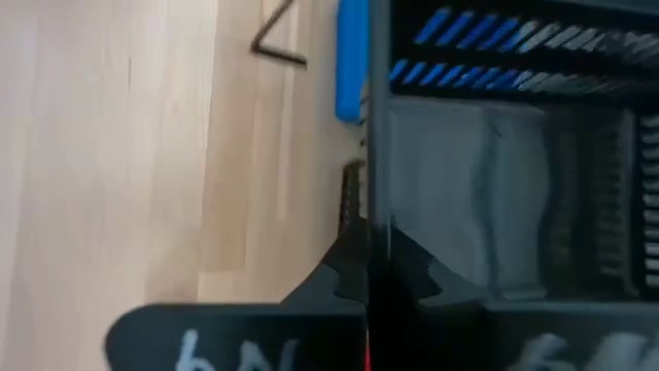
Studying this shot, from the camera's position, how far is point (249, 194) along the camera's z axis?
0.371 m

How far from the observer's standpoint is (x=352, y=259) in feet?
0.259

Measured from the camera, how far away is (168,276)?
1.051ft

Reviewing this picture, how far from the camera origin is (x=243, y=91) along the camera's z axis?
0.372 metres

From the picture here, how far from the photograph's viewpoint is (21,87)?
26.6cm

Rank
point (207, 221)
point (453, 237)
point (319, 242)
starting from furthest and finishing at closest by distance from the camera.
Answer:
point (319, 242), point (207, 221), point (453, 237)

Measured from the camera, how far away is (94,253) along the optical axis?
288 millimetres

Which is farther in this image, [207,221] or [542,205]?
[207,221]

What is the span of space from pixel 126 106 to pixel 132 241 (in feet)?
0.408

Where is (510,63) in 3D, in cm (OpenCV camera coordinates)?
(9.2, -6.3, 16.9)

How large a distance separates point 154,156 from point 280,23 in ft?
0.710

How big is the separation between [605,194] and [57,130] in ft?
1.381

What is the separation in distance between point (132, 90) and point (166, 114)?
35 mm

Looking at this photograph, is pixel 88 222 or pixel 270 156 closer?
pixel 88 222

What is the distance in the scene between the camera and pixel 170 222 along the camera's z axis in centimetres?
32.4

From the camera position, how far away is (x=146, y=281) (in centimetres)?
31.0

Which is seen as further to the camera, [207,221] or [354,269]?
[207,221]

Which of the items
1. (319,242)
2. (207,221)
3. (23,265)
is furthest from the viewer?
(319,242)

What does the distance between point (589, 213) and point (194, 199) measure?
1.085ft

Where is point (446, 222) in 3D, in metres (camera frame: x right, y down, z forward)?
(0.069, 0.021, 0.199)

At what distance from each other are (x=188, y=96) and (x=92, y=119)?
0.087 meters

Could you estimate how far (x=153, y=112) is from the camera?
32.0cm

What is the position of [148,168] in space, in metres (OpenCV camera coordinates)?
(-0.171, -0.017, 0.315)
